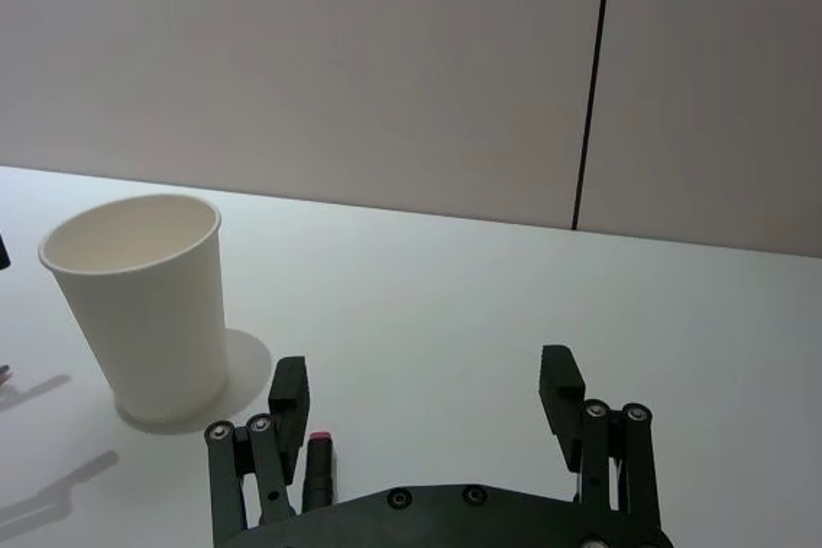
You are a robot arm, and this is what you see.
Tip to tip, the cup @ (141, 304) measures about 131 millimetres.
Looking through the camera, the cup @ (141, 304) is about 276 millimetres away.
